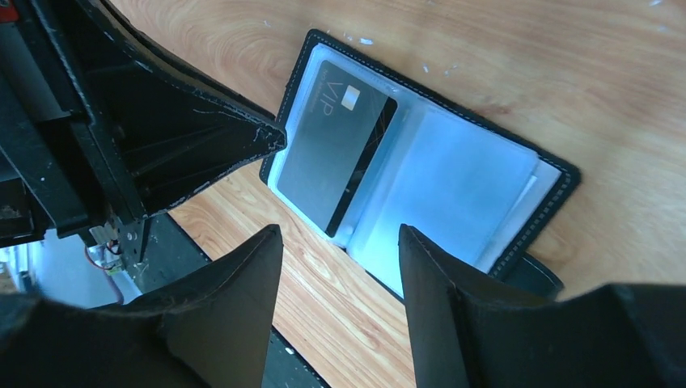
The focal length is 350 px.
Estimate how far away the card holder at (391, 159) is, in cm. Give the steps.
Physical span ≈ 9.7 cm
Opposite edges: (364, 266), (450, 102)
Span in pixels = √((450 − 364)² + (266 − 102)²) = 185 px
Depth = focal length × physical span ÷ span in pixels = 350 × 9.7 ÷ 185 = 18.4 cm
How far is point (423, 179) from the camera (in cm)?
16.5
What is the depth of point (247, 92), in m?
0.24
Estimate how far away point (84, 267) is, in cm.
51.5
